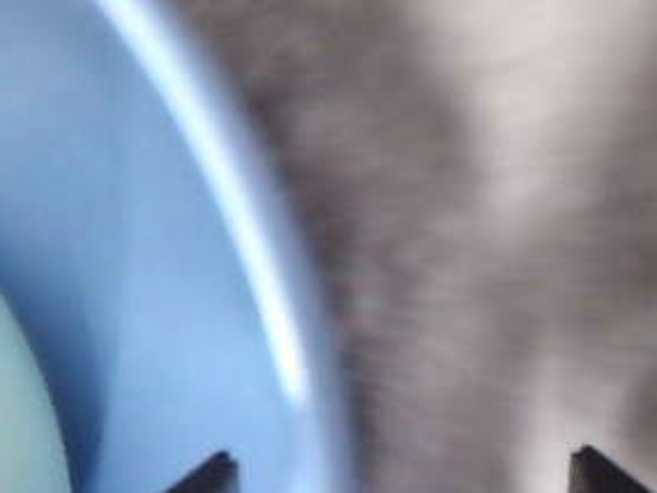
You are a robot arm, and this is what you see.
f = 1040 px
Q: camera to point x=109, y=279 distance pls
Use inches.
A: ~6.5 in.
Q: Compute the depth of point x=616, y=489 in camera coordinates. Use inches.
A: ~4.2 in.
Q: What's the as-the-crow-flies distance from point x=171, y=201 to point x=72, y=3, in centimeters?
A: ~3.4 cm.
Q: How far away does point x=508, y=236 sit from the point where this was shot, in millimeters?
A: ~128 mm.
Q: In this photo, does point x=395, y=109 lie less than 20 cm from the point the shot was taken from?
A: Yes.
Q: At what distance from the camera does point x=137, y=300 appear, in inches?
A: ~6.3 in.
